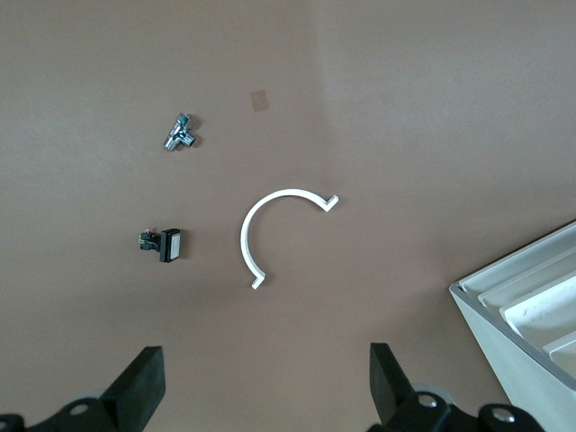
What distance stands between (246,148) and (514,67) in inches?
16.73

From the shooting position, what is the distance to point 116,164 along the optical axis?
55.6 centimetres

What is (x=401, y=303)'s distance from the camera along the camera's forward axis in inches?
22.97

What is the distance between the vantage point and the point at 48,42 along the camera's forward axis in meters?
0.528

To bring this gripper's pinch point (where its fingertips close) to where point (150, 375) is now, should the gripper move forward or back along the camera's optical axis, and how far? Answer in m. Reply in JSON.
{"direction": "back", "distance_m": 0.027}

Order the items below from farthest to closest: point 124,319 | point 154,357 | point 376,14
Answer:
point 124,319
point 376,14
point 154,357

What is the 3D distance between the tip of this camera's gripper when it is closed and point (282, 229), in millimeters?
406

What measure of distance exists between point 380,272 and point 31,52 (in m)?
0.646

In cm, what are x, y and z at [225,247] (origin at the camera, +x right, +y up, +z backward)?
(-10.7, -4.4, -57.4)

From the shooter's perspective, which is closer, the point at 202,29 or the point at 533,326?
the point at 533,326

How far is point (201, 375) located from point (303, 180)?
38.5 centimetres

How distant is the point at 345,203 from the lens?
1.833 feet

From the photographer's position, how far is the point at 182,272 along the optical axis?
1.909ft

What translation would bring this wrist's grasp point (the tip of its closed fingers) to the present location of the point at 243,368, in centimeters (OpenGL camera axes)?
(-7.2, -19.7, -44.3)

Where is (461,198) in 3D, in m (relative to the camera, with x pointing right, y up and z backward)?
(0.272, 0.034, -0.554)

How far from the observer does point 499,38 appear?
51.6 centimetres

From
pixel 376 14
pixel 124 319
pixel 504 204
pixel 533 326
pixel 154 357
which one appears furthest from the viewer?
pixel 124 319

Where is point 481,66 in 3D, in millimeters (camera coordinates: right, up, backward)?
(287, 233, -522)

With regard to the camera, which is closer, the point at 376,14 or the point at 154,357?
the point at 154,357

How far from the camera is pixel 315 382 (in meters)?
0.609

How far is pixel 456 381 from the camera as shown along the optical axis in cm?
60.3

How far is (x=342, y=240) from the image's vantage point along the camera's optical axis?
56.8 centimetres

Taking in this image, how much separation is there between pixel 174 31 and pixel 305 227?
36.0 cm

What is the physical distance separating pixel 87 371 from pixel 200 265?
0.938 feet

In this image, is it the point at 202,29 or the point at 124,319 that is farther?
the point at 124,319

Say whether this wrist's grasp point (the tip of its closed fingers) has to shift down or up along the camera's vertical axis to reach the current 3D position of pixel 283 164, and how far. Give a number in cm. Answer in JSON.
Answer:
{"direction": "up", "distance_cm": 15.0}

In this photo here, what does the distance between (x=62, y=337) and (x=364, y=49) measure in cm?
69.4
